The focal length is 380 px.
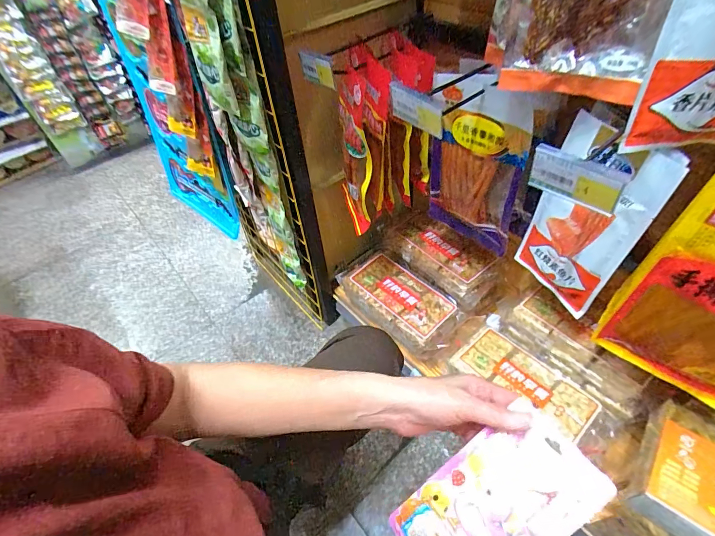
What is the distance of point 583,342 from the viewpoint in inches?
26.56

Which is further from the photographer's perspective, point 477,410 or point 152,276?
point 152,276

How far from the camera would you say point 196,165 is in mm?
796

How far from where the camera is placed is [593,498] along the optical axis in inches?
11.83

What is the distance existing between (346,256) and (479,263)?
359 mm

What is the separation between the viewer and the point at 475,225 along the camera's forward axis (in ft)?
2.22

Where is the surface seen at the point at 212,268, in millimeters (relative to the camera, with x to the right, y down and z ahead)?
(-504, 1, 1311)

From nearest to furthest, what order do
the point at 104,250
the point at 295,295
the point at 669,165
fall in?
the point at 669,165 → the point at 295,295 → the point at 104,250

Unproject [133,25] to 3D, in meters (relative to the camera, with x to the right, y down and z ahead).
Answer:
(-0.365, -0.395, 0.611)

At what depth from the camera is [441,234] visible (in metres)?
0.89

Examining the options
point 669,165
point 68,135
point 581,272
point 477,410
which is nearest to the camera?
point 477,410

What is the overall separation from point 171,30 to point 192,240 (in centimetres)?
95.0

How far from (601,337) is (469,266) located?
32.1cm

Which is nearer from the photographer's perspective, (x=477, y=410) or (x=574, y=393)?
(x=477, y=410)

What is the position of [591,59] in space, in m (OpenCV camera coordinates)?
(0.247, -0.219, 0.396)

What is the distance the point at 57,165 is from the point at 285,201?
2116 mm

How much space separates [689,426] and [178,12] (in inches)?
36.82

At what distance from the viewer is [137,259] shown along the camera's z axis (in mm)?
1385

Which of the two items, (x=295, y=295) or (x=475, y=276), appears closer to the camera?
(x=475, y=276)

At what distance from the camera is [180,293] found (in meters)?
1.24

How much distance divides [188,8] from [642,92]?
1.797 ft

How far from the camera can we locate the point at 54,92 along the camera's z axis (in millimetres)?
1717

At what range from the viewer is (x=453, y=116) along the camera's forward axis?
23.54 inches
